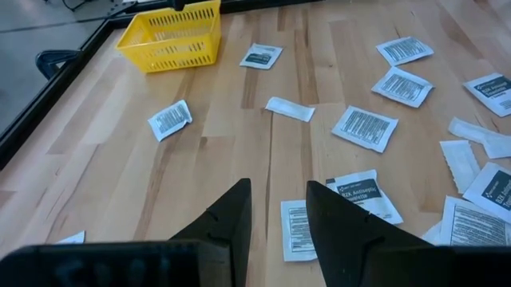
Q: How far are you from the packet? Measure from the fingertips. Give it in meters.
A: 0.131 m
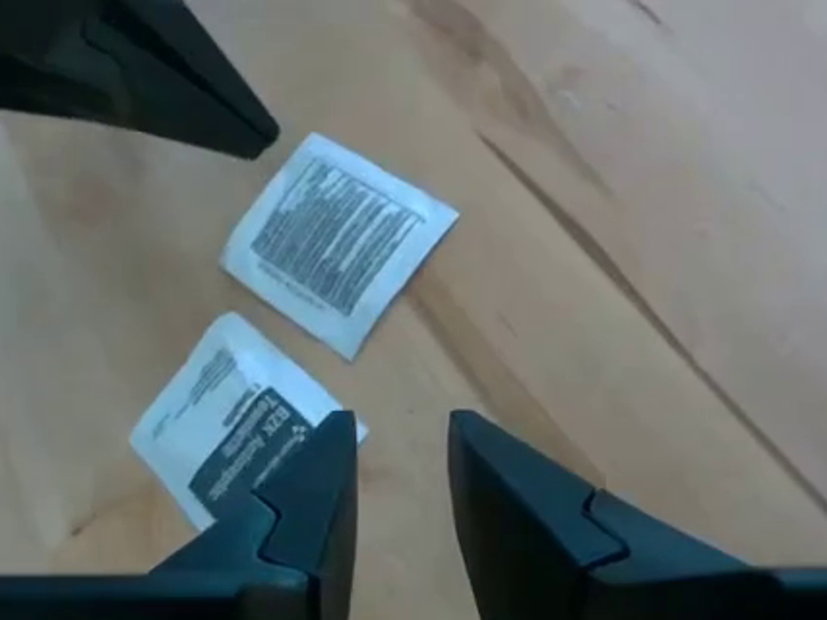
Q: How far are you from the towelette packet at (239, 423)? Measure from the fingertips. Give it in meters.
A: 0.080 m
